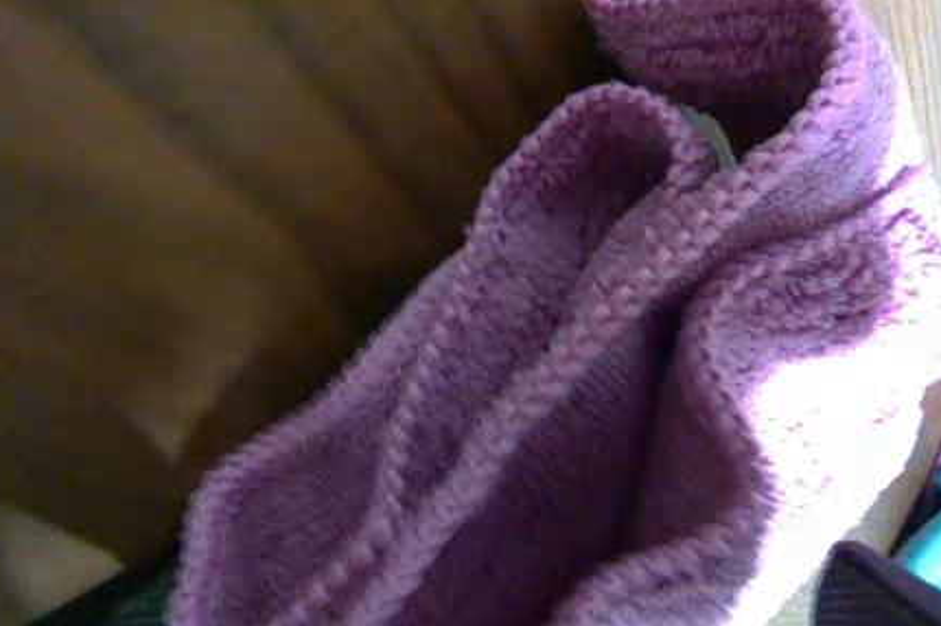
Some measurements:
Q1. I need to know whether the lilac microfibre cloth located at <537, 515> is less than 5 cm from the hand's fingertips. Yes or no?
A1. Yes.

